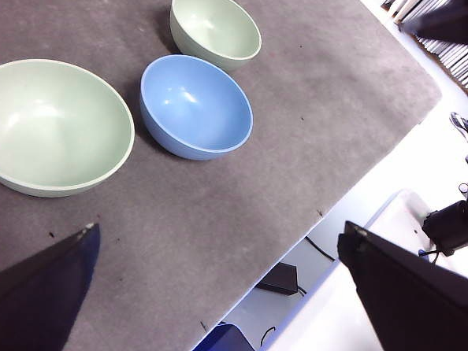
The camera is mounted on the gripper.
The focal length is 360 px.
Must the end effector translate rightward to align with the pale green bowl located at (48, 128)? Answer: No.
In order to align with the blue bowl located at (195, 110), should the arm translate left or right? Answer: Left.
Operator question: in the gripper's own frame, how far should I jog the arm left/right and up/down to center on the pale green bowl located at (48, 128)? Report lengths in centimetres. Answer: Left by 17.3 cm, then down by 2.2 cm.
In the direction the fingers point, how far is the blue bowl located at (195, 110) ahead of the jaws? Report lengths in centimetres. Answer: 34.0 cm.
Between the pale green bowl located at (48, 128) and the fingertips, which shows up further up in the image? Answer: The pale green bowl located at (48, 128).
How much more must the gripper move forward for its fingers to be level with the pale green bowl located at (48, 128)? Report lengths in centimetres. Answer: 23.3 cm.
